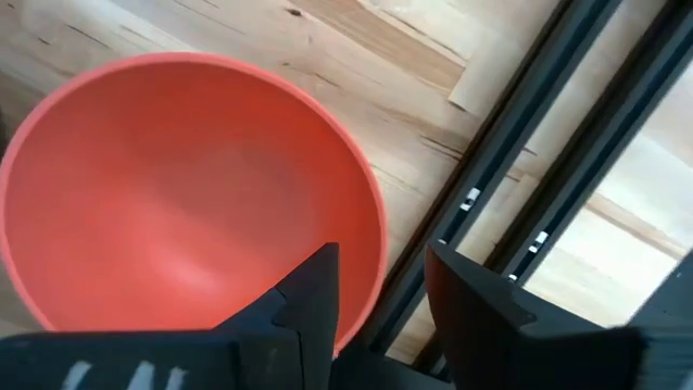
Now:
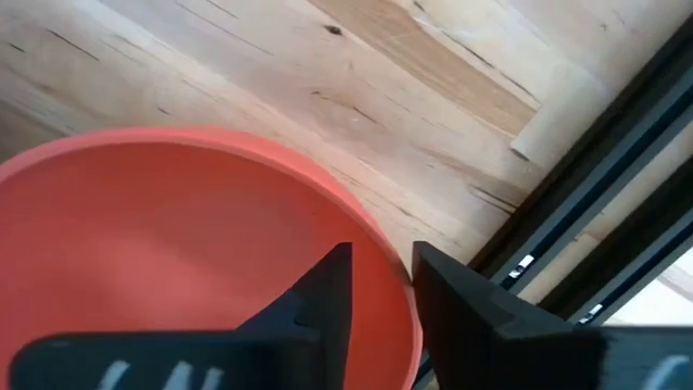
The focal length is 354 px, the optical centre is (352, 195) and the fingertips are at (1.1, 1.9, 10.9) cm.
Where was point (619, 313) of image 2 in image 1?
[559, 242]
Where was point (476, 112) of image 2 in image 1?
[416, 72]
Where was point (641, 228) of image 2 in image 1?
[566, 163]
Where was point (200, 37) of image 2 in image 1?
[189, 24]
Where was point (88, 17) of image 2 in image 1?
[101, 14]
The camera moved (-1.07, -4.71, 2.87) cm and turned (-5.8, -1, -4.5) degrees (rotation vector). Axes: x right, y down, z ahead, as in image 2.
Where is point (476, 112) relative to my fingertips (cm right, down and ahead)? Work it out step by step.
Match in image 1: (416, 72)
Lens distortion: small
Without the rotation = (416, 72) rotated by (5.8, 1, 4.5) degrees = (437, 36)
Disparity in y = 36 − 112 = -76 px
Pixels from centre = 36 − 195 = -159 px
Depth = (focal length × move down − pixels from centre × move ahead) / disparity = (354 × (-4.71) − (-159) × 2.87) / (-76) = (-1667.34 − (-456.33)) / (-76) = -1211.01 / (-76) = 15.9 cm
Right of the camera = (x − centre x) × depth / focal length = (476 − 352) × 15.9 / 354 = 5.6 cm
Down from the camera = (y − centre y) × depth / focal length = (112 − 195) × 15.9 / 354 = -3.7 cm
Offset = (right, down, depth) − fingertips = (5.6, -3.7, 15.9) − (1.1, 1.9, 10.9) = (4.5, -5.6, 5.0) cm
Between the fingers? no
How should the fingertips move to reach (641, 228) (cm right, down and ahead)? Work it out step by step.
Match in image 1: (566, 163)
Lens distortion: small
Without the rotation = (566, 163) rotated by (5.8, 1, 4.5) degrees = (581, 144)
Disparity in y = 144 − 228 = -84 px
Pixels from centre = 144 − 195 = -51 px
Depth = (focal length × move down − pixels from centre × move ahead) / disparity = (354 × (-4.71) − (-51) × 2.87) / (-84) = (-1667.34 − (-146.37)) / (-84) = -1520.97 / (-84) = 18.1 cm
Right of the camera ≈ 15.0 cm
Down from the camera ≈ 1.7 cm
Offset = (right, down, depth) − fingertips = (15.0, 1.7, 18.1) − (1.1, 1.9, 10.9) = (13.9, -0.2, 7.2) cm
Between the fingers? no
